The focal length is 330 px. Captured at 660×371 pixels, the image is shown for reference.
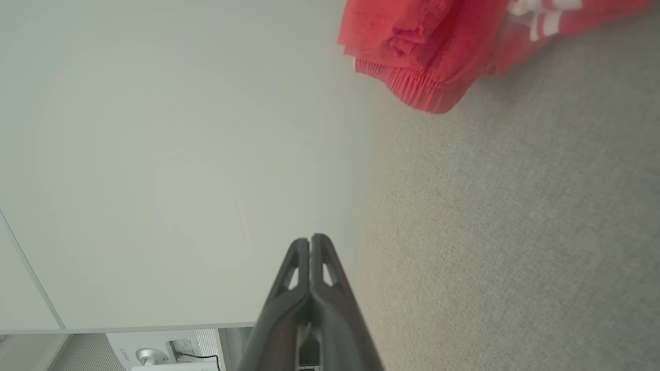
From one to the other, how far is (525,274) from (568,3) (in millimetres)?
129

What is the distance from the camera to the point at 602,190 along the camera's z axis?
143 mm

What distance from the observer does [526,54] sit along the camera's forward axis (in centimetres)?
16.6

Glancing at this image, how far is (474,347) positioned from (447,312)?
35 millimetres

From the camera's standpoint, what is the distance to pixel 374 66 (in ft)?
0.717

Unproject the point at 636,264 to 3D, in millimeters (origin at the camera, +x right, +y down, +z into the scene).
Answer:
(121, 31, 129)

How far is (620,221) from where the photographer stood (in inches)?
5.31

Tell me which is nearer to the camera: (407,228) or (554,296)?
(554,296)

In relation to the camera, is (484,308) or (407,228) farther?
(407,228)

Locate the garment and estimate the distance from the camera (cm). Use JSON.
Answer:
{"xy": [447, 26], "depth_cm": 15.7}

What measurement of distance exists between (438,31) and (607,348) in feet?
0.522

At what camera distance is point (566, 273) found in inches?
6.17

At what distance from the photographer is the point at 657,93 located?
0.124 m

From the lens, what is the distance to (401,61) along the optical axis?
182 millimetres

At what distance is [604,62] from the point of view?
0.469 feet

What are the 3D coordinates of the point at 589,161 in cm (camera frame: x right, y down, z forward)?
(11.4, -1.0, 14.8)

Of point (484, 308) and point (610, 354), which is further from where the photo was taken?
point (484, 308)

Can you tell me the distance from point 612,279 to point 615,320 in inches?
0.69
